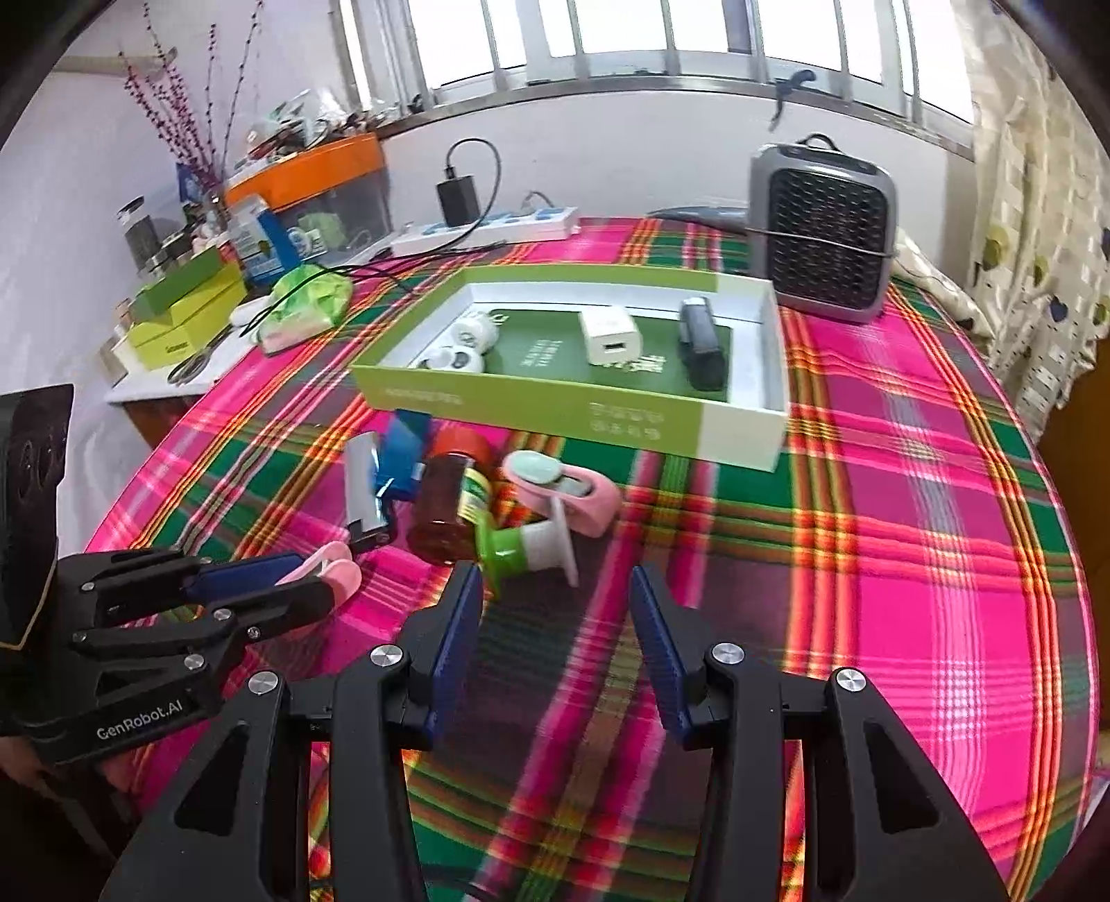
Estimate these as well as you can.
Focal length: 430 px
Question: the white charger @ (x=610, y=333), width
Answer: approx. 3.3 centimetres

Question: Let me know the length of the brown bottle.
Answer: approx. 6.0 centimetres

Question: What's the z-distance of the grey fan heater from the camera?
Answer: approx. 21.3 centimetres

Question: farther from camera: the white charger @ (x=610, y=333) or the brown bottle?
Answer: the white charger

